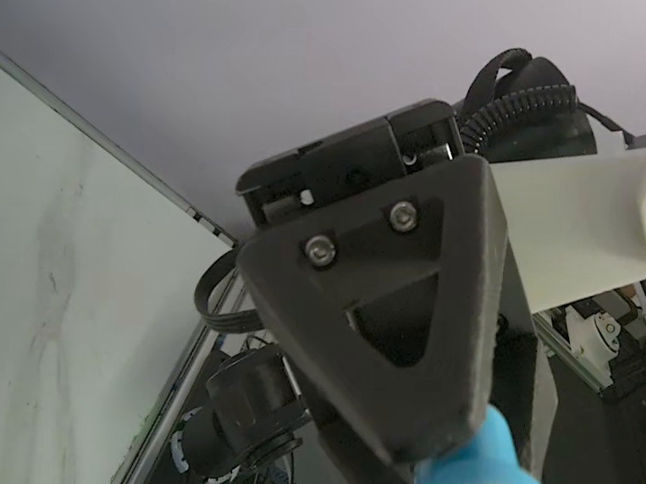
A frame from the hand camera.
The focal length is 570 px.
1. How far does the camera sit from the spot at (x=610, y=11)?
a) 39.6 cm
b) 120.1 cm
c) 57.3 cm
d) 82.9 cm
c
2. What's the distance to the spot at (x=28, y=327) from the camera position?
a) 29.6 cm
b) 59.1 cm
b
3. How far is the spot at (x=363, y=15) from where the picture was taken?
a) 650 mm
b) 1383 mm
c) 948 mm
a
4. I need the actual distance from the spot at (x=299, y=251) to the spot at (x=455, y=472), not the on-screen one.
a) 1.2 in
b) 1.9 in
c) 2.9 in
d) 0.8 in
c
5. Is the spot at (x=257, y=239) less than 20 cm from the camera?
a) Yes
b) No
a
